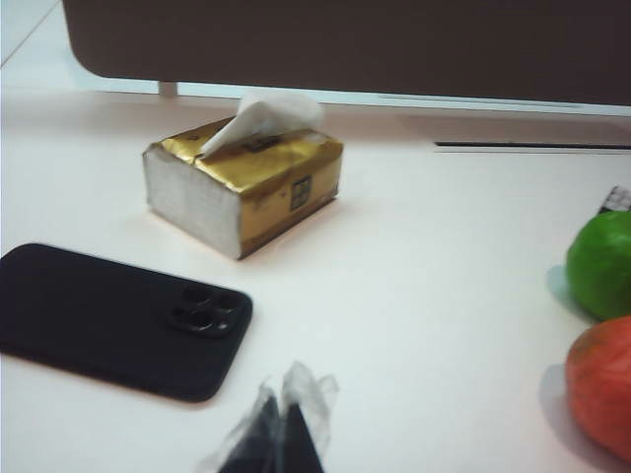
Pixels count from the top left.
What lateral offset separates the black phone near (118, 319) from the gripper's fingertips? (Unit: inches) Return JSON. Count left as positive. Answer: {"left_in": 4.3}
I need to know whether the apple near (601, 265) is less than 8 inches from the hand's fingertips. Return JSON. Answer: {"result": false}
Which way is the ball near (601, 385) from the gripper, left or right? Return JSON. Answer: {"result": "right"}
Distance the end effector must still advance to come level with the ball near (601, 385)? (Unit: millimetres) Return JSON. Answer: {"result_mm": 92}
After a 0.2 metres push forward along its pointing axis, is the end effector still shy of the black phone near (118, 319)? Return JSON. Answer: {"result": false}
